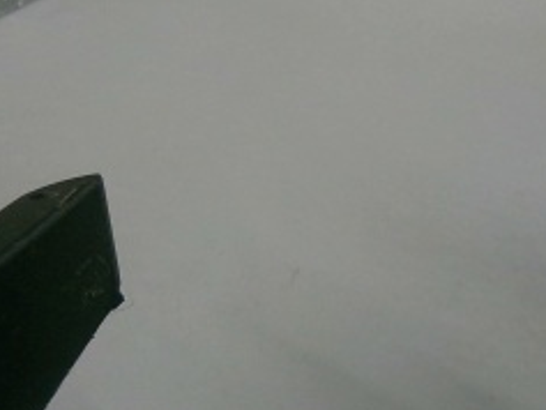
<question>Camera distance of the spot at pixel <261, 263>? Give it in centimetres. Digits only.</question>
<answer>17.1</answer>
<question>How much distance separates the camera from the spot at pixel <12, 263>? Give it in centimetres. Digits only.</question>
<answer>6.7</answer>
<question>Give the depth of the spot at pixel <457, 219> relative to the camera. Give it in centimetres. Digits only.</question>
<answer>16.6</answer>
